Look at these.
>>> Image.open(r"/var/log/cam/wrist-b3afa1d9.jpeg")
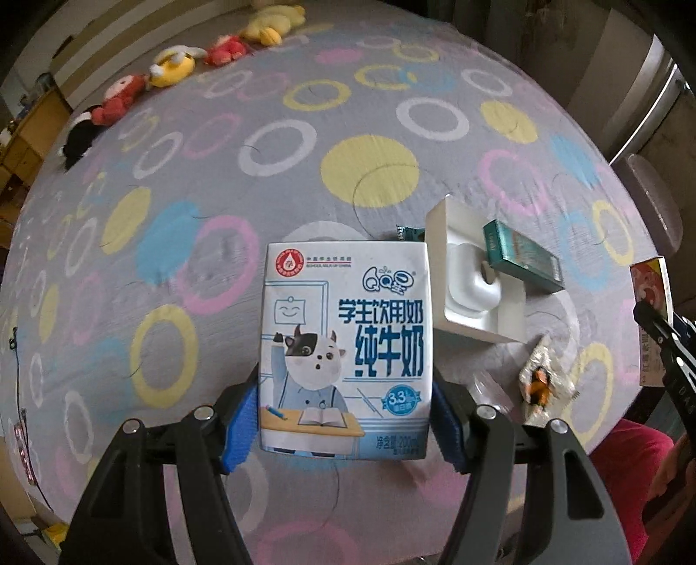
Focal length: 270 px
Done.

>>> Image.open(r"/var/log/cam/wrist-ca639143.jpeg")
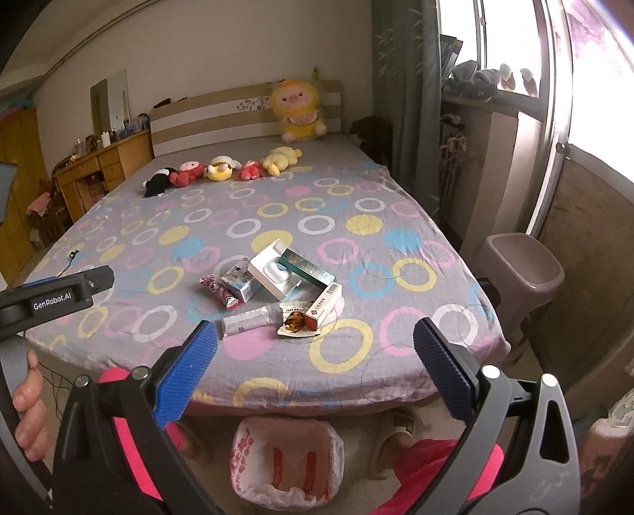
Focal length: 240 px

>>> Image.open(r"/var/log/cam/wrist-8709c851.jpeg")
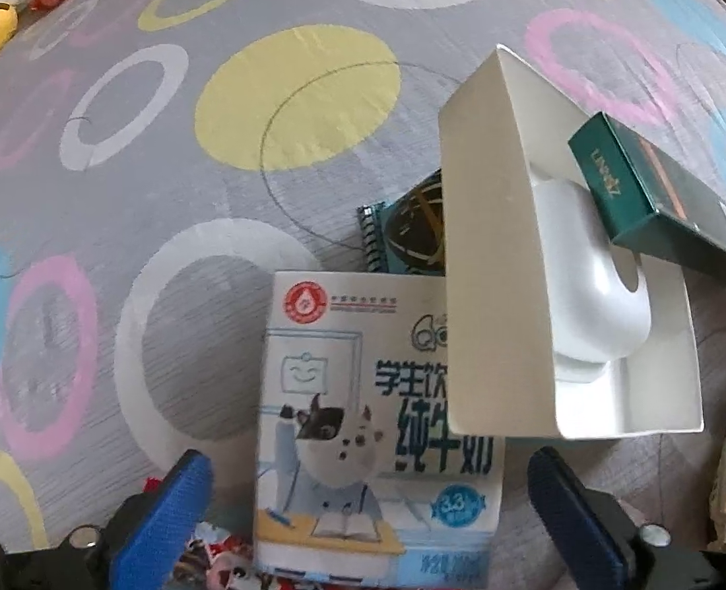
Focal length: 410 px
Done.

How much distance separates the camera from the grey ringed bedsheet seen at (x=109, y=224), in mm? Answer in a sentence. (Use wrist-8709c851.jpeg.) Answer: Along the camera's viewing axis, the grey ringed bedsheet seen at (x=109, y=224) is 178 mm out.
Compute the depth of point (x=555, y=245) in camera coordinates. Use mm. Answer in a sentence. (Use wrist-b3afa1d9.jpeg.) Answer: The distance from the camera to point (x=555, y=245) is 234 mm.
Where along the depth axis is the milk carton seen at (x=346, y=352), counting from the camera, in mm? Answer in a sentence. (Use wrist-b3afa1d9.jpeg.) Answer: Seen from the camera, the milk carton seen at (x=346, y=352) lies at a depth of 91 mm.
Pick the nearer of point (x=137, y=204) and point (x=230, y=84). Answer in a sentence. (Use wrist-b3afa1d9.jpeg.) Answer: From the camera's viewpoint, the closer of point (x=137, y=204) and point (x=230, y=84) is point (x=137, y=204).
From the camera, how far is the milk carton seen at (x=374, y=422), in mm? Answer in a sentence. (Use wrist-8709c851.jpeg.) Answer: Looking through the camera, the milk carton seen at (x=374, y=422) is about 95 mm away.
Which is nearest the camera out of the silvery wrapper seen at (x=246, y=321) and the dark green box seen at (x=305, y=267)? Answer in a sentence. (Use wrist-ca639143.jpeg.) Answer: For the silvery wrapper seen at (x=246, y=321) versus the dark green box seen at (x=305, y=267), closer to the camera is the silvery wrapper.
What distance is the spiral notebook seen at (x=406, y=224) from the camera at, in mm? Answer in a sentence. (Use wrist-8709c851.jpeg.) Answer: The spiral notebook seen at (x=406, y=224) lies at roughly 133 mm from the camera.
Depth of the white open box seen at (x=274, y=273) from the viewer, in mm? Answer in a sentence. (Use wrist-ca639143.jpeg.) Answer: The camera is separated from the white open box seen at (x=274, y=273) by 481 mm.
